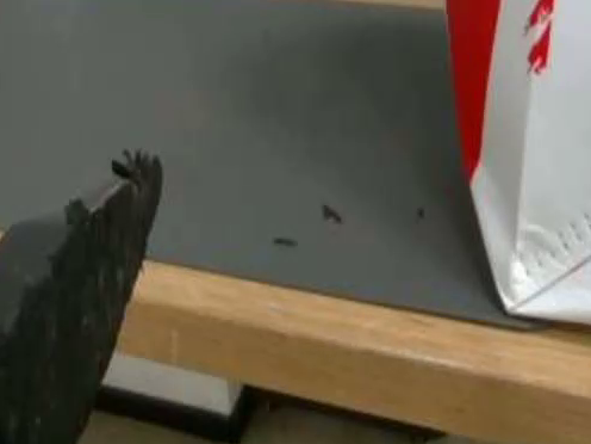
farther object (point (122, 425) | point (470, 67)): point (122, 425)
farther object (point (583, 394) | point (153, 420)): point (153, 420)
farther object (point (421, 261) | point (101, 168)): point (101, 168)
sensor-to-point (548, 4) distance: 18.5 centimeters
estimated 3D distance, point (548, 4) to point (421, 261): 10.0 centimeters
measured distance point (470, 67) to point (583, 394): 10.2 centimeters
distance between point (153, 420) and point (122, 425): 7.0 centimeters
